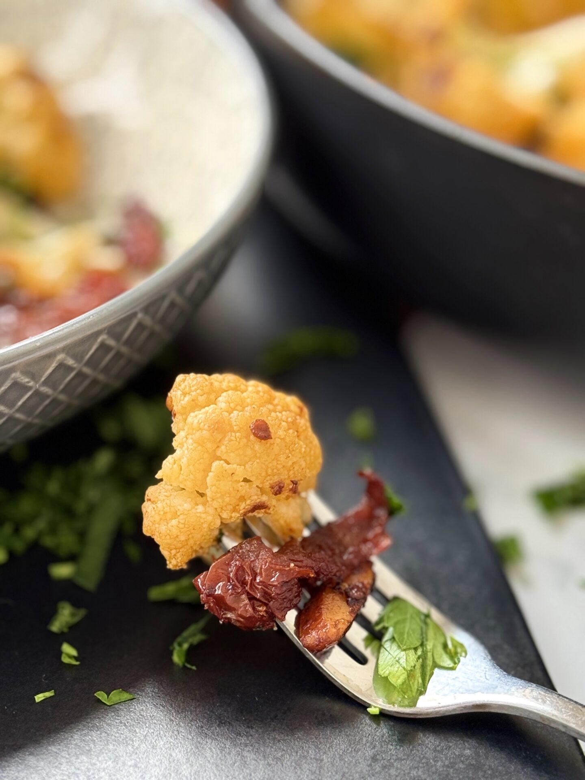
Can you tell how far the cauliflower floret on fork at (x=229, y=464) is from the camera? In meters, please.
Approximately 0.25 meters
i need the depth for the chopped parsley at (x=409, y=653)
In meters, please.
Approximately 0.26 meters
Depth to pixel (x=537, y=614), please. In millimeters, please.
Approximately 307 millimeters
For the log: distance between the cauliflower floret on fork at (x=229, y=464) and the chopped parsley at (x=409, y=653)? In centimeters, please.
Approximately 6 centimeters
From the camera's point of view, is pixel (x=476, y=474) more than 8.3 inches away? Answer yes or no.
Yes
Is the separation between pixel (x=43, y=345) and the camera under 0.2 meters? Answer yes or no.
No
